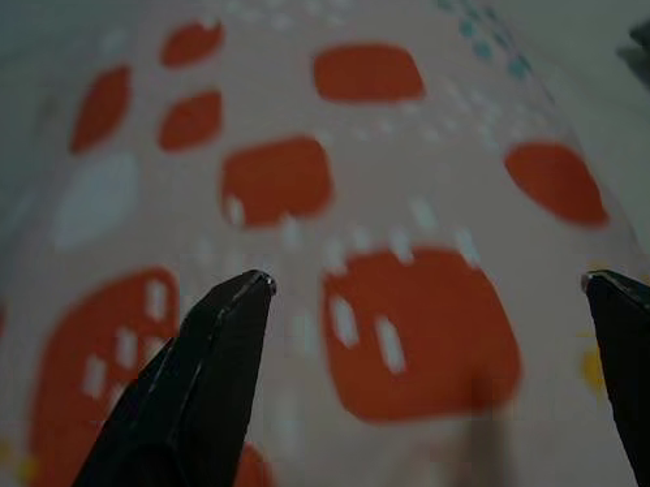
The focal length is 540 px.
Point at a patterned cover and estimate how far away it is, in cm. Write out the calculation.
Location: (323, 116)
Opposite edges: (22, 235), (632, 235)
Apparent size = 632 − 22 = 610 px
Actual size ≈ 30.4 cm
Depth = focal length × actual size / apparent size = 540 × 30.4 / 610 = 26.9 cm
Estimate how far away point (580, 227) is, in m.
0.233
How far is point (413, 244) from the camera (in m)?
0.215
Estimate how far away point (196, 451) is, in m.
0.072
